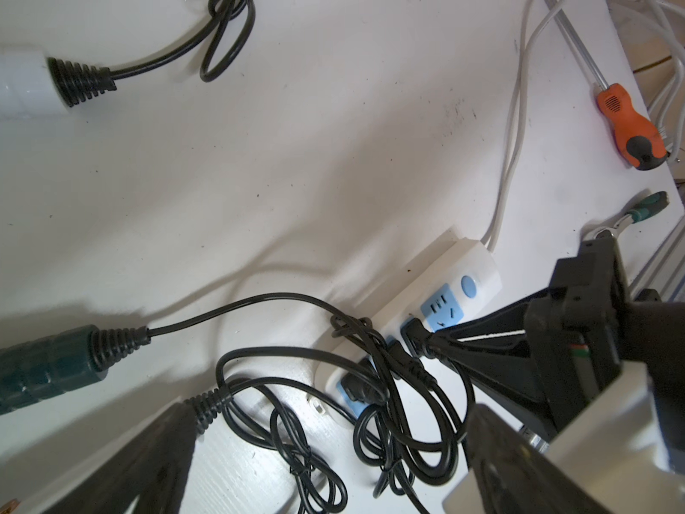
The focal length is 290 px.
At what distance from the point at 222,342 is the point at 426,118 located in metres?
0.257

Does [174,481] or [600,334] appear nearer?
[174,481]

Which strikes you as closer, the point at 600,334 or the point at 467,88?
the point at 600,334

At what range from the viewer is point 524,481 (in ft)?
0.229

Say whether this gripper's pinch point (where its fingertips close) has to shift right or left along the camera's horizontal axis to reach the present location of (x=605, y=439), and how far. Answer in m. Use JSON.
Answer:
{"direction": "right", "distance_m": 0.091}

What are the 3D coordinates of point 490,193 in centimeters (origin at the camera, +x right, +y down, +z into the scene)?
(15.2, -6.2, 30.4)

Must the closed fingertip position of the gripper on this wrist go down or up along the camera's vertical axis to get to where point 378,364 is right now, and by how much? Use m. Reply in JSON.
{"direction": "down", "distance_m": 0.021}

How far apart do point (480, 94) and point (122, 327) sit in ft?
1.210

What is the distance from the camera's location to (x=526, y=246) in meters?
0.322

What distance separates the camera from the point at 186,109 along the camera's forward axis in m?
0.201

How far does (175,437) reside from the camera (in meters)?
0.082

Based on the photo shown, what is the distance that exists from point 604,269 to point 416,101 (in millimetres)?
201

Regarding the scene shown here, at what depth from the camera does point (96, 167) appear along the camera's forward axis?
0.595 ft

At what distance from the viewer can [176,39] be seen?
0.199 metres

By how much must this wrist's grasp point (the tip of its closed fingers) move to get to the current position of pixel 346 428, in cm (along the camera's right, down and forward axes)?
(0.7, 8.6, 14.9)

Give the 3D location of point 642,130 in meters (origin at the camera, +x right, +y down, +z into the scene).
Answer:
(0.349, -0.138, 0.351)

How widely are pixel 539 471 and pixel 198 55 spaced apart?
27.3 centimetres

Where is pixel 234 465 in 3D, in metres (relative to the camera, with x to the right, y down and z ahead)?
(-0.082, 0.148, 0.214)

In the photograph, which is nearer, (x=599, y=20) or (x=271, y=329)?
(x=271, y=329)

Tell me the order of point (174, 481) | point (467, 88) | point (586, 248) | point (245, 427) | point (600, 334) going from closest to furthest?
point (174, 481), point (600, 334), point (586, 248), point (245, 427), point (467, 88)

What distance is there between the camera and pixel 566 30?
0.344m

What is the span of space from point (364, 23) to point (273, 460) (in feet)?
1.154

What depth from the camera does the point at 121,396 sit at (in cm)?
18.7

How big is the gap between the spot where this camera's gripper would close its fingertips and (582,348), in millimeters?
115

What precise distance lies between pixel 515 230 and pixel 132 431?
1.242 feet

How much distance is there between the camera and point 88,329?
16.7cm

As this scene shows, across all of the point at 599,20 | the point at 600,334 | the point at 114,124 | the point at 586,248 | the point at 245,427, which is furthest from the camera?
the point at 599,20
